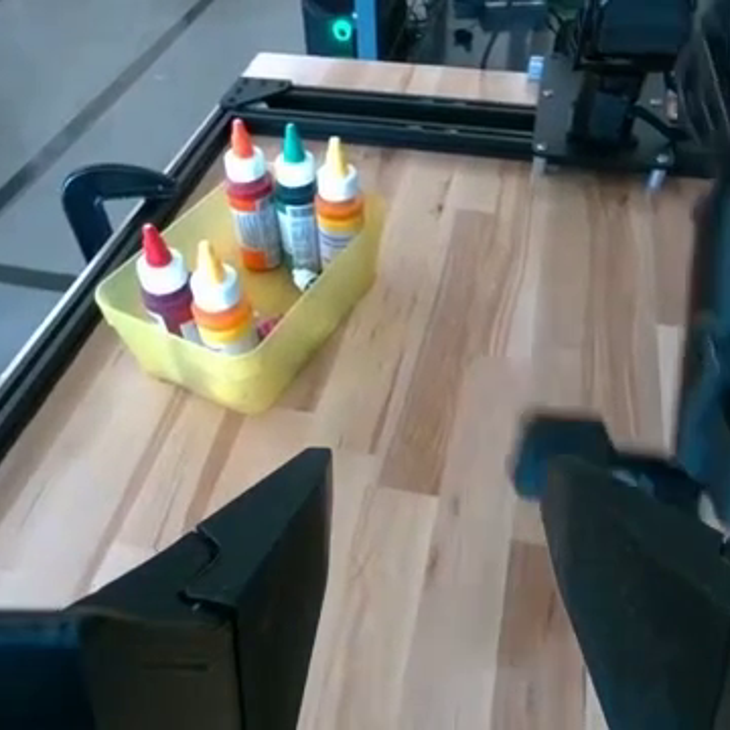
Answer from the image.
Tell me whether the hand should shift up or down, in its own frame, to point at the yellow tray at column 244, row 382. down
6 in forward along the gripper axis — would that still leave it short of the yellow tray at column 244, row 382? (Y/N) Y.
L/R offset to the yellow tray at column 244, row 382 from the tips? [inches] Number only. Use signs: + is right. -4.0
